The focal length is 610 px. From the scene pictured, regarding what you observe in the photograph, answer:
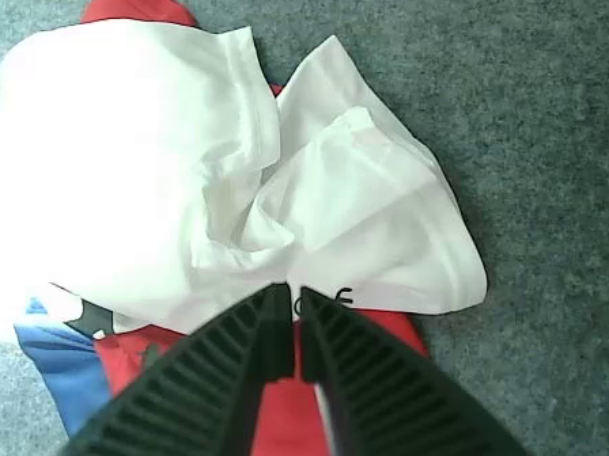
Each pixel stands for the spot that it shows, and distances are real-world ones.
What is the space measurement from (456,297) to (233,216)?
110 millimetres

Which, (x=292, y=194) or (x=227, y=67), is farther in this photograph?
(x=227, y=67)

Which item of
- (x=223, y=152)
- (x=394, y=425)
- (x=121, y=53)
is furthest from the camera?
(x=121, y=53)

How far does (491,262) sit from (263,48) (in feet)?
0.565

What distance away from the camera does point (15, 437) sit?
339 millimetres

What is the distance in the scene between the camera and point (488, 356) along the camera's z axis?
11.79 inches

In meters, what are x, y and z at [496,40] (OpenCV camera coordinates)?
(0.103, -0.101, 0.321)

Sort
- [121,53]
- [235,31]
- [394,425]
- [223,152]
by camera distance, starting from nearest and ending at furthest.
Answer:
[394,425] < [223,152] < [121,53] < [235,31]

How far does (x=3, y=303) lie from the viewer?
1.155 ft

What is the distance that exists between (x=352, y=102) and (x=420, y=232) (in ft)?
0.246

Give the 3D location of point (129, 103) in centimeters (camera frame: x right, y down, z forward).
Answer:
(-8.3, -5.9, 29.3)

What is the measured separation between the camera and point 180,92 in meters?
0.292

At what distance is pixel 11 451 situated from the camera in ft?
1.111

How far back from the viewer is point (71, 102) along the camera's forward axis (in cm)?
30.1

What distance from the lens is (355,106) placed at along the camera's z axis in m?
0.304

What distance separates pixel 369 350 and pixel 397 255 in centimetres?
17.4

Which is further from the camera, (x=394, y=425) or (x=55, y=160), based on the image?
(x=55, y=160)

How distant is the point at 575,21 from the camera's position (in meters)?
0.315

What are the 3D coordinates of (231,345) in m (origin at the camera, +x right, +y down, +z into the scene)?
(-0.013, 0.021, 0.112)

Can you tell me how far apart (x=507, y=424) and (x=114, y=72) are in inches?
10.05

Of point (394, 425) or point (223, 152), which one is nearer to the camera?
point (394, 425)

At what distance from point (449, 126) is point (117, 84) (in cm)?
16.9

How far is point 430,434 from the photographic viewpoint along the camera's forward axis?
8.9 centimetres
